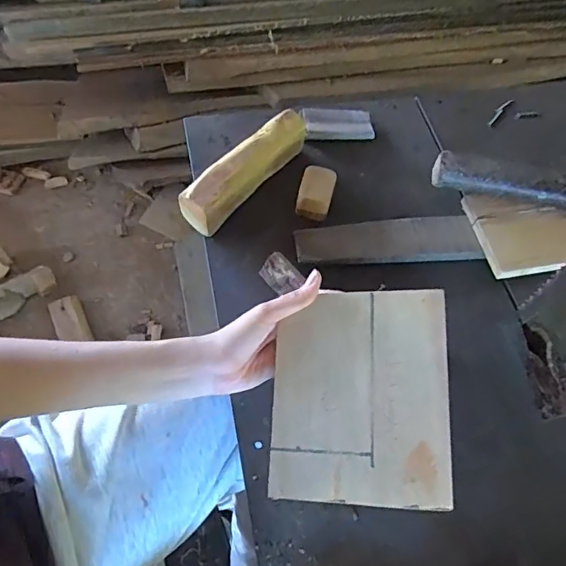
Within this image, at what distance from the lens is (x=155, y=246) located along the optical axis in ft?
4.520

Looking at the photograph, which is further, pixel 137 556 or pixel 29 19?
pixel 29 19

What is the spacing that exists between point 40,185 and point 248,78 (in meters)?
0.696

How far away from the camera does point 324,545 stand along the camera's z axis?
406 millimetres

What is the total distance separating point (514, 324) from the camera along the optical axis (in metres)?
0.517

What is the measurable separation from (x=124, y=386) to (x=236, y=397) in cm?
10.5

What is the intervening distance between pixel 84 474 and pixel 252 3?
1300 mm

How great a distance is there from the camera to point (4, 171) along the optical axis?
1.423 m

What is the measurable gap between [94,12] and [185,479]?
1.305 metres

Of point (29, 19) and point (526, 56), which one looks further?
point (526, 56)

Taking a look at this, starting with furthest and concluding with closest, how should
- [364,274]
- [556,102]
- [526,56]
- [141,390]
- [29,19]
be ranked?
[526,56] → [29,19] → [556,102] → [364,274] → [141,390]

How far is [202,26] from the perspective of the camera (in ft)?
4.225

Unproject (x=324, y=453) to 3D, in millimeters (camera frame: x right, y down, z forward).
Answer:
(34, 139, 390)

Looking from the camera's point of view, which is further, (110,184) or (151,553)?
(110,184)

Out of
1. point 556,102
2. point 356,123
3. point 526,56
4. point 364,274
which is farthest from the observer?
point 526,56

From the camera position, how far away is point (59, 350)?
391 millimetres

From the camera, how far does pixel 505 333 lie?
0.510 metres

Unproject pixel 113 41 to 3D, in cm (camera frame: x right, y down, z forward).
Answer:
(-45.3, -64.8, 127.8)

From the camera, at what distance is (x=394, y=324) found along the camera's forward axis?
41.2 cm

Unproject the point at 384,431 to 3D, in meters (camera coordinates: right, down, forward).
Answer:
(0.082, 0.121, 0.389)

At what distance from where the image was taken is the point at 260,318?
0.402m

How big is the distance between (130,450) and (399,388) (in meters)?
0.244

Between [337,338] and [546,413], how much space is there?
23.8 centimetres
